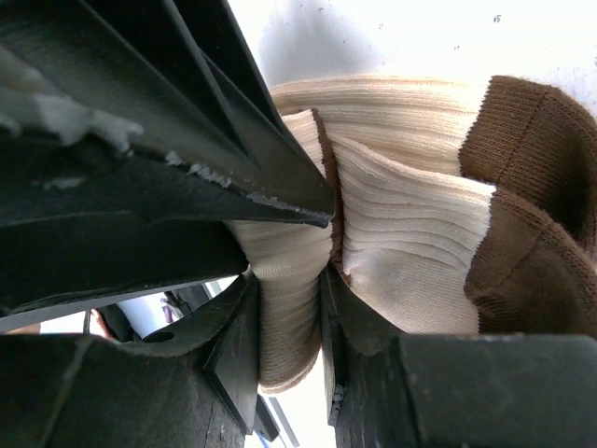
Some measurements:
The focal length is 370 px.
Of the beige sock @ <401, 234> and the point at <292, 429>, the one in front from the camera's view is the beige sock @ <401, 234>.
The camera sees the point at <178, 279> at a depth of 101 millimetres.
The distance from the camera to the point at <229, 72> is 88 millimetres.
